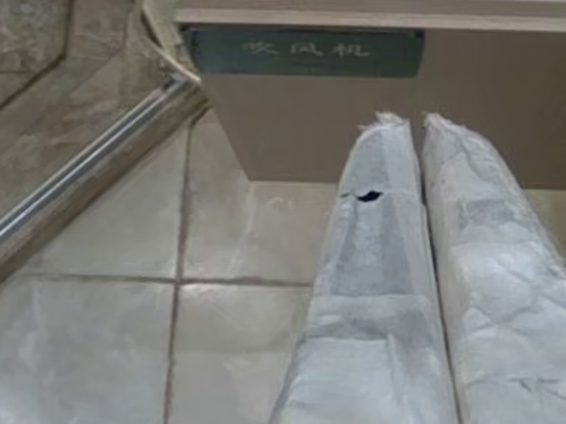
> Give the depth of the spot at column 229, row 14 relative to the camera.
0.225 meters
> How far off is the spot at column 431, row 10 from whoever took this picture?
0.225 meters
> I want to know how far the spot at column 431, row 10 is from the spot at column 502, row 21.
0.018 meters
> Out of the spot at column 24, row 214 and the spot at column 502, row 21, which is closer in?
the spot at column 502, row 21
> Could you estimate how far the spot at column 40, row 113 is from the camera?
0.533 meters
> Taking 0.38 meters as the threshold, is the spot at column 287, row 281 beyond it from the camera? (Y/N)
Y
